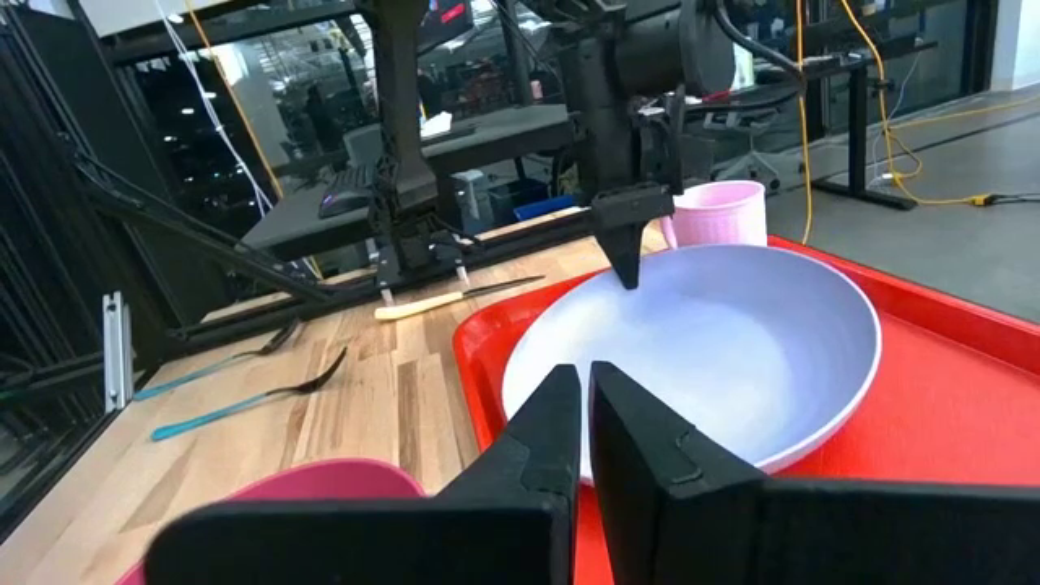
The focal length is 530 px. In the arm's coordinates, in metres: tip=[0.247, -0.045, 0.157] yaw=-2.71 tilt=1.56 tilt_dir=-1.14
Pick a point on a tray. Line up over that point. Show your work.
Tray: pixel (944, 423)
Spot straight below the gripper: below the image
Offset right in the image ~ 0.195 m
Offset up in the image ~ 0.161 m
Image right, in the arm's axes = (cos(yaw), sin(yaw)) = (cos(-2.71), sin(-2.71)) = (-0.908, -0.418)
Image up, in the arm's axes = (-sin(yaw), cos(yaw)) = (0.418, -0.908)
Move = offset right * image right + offset up * image up = 0.195 * (-0.908, -0.418) + 0.161 * (0.418, -0.908) = (-0.110, -0.228) m
Target = tip + move = (0.247, -0.045) + (-0.110, -0.228) = (0.137, -0.273) m
Distance to move = sqrt((-0.110)**2 + (-0.228)**2) = 0.253 m
Already lined up (within 0.02 m)? 0.253 >= 0.02, so no
